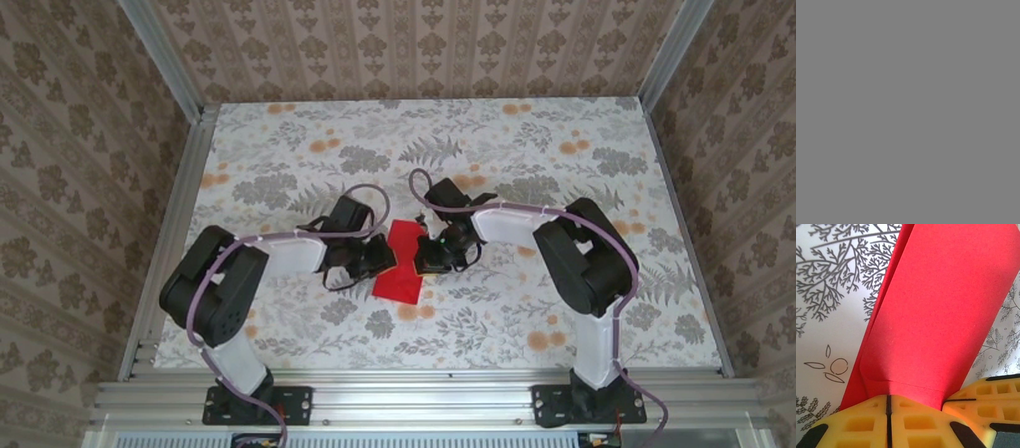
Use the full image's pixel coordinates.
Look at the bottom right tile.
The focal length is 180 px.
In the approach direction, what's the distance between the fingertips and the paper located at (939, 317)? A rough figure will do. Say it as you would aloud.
One inch.

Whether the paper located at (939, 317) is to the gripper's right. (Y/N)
Y.

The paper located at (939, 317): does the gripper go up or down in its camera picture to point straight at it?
Up.

